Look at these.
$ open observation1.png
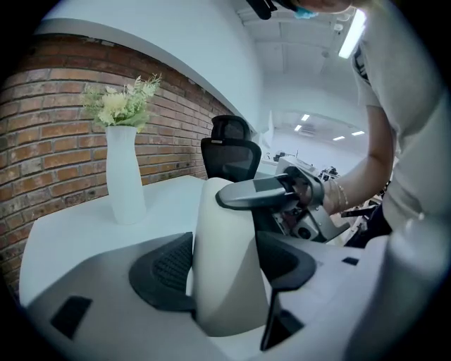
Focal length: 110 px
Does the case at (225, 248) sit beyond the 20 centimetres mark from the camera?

No

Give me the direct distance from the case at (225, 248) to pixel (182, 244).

Somewhere around 3.3 centimetres.

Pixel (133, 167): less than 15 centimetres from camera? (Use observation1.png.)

No

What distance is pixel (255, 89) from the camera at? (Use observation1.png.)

It's about 156.2 centimetres away.

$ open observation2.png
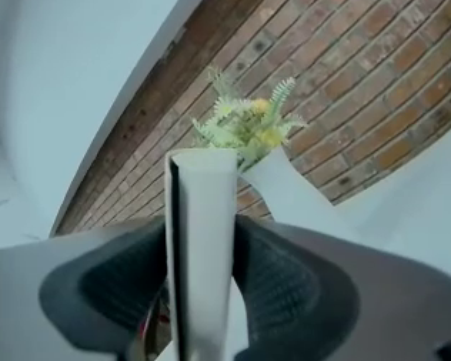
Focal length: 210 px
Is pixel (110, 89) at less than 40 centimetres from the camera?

No

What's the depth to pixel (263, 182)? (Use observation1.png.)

It's about 12.4 centimetres away.

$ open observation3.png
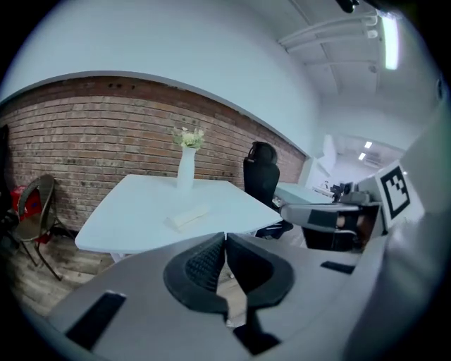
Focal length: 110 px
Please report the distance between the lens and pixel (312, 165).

The camera is 207.1 centimetres from pixel (312, 165).

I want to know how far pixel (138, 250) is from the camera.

Around 18.2 centimetres.

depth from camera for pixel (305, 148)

Maybe 173.3 centimetres.

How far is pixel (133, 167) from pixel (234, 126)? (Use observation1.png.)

About 56.2 centimetres apart.

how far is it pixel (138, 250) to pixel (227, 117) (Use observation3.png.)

Straight line: 111.6 centimetres.

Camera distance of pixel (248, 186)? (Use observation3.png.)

I'd estimate 104.4 centimetres.

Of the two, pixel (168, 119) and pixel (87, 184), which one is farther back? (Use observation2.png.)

I'd go with pixel (87, 184).

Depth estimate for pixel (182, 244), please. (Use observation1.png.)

Pixel (182, 244) sits about 6.6 centimetres away.

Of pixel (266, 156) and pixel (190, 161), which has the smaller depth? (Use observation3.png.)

Closer: pixel (190, 161)

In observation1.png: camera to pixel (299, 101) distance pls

That's 185.7 centimetres.

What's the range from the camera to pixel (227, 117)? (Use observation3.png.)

That's 95.5 centimetres.

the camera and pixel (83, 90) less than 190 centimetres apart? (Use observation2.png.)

Yes

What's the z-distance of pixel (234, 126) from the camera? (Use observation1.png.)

Close to 60.0 centimetres.

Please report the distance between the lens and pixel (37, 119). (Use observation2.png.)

That's 118.3 centimetres.

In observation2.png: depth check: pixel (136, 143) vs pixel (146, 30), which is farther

Pixel (136, 143) is more distant.

